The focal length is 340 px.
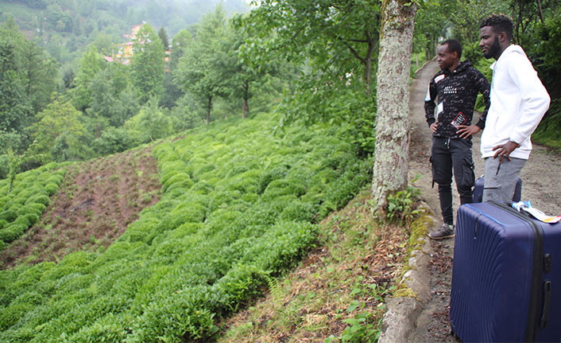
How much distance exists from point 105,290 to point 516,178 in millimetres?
8154

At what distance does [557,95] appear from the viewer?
9328mm

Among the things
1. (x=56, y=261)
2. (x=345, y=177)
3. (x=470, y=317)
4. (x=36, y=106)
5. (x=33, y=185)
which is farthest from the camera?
(x=36, y=106)

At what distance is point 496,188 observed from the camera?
2.77 m

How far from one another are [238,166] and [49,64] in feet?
193

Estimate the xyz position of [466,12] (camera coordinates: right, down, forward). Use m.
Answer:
(10.29, -8.78, 18.77)

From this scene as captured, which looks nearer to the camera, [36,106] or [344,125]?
[344,125]

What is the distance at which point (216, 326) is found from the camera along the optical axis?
195 inches

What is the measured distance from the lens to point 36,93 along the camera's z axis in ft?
163

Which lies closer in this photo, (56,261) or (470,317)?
(470,317)

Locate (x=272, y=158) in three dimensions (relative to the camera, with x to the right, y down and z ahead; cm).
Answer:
(-29, -48, 1294)

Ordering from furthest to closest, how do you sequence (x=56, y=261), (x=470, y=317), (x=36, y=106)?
(x=36, y=106) → (x=56, y=261) → (x=470, y=317)

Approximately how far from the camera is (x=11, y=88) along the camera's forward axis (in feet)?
140

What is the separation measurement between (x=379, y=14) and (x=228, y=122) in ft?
71.8

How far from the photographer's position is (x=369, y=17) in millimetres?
7383

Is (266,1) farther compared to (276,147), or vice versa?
(276,147)

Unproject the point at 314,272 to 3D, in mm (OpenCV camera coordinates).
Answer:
(504, 1506, 5070)

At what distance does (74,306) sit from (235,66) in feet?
71.7

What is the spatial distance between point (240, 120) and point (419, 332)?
2497 cm

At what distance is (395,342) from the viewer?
8.26 feet

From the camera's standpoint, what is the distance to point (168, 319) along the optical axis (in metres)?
4.84

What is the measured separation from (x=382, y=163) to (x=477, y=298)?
255 centimetres

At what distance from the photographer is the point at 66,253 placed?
13273 millimetres
